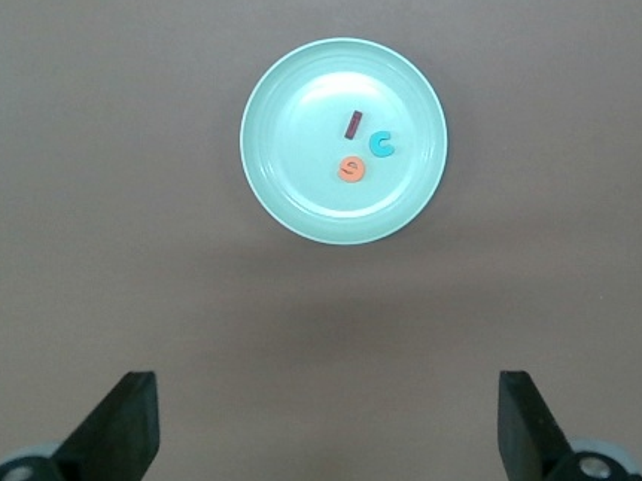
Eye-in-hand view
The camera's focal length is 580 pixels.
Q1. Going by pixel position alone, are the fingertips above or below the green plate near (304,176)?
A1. The fingertips appear below the green plate near (304,176) in the 2D image.

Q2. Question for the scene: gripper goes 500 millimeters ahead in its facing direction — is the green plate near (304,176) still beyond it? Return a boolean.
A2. false

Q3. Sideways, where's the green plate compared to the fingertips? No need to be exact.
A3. Roughly 52 millimeters to the left.

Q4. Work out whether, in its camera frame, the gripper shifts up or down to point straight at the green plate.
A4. Up, in the image.

